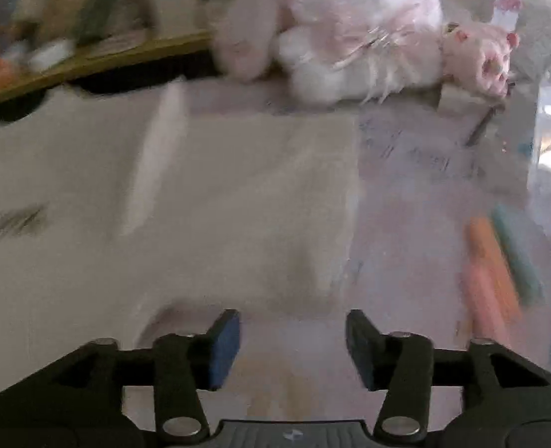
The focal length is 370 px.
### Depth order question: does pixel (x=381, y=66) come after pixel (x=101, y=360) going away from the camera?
Yep

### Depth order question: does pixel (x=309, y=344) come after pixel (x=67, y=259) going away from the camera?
Nope

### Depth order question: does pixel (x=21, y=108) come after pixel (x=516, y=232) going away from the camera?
Yep

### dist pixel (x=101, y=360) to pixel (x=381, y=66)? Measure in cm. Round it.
30

